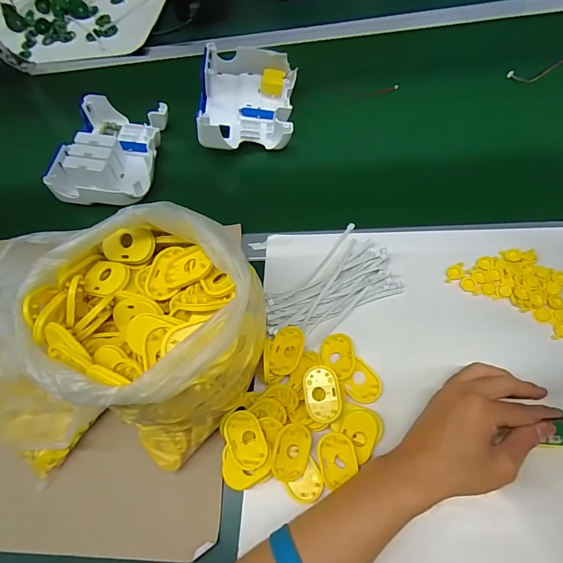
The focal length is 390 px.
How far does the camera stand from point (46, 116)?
34.00 inches

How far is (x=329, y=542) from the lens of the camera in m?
0.304

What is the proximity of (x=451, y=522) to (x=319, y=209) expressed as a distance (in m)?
0.466

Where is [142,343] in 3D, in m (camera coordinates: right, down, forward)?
(-0.108, 0.048, 0.302)

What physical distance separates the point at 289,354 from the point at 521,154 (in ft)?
1.621

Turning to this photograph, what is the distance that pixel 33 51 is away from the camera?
822 mm

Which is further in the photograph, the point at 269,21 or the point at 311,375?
the point at 269,21

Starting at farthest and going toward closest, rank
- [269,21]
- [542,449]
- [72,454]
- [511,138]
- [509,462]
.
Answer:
[269,21] > [511,138] > [72,454] > [542,449] > [509,462]

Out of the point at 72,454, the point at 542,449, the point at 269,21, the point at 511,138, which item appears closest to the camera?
the point at 542,449

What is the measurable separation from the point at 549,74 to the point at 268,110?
0.416 m

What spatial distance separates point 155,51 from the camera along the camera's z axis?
0.763 m

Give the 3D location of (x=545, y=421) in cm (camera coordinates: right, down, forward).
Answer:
(23.1, 12.3, 34.0)

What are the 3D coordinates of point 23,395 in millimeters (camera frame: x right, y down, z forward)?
(-276, 122, 416)

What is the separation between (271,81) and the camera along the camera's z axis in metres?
0.621

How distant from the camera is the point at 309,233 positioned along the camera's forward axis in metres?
0.509

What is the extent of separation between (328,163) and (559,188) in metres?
0.358

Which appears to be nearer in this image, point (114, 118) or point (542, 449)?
point (542, 449)

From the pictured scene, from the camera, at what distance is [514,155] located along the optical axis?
0.612m

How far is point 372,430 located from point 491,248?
0.256m

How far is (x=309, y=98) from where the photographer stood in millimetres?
621

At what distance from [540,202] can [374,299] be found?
14.57 inches

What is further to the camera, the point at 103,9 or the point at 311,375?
the point at 103,9

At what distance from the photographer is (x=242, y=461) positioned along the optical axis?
1.242ft
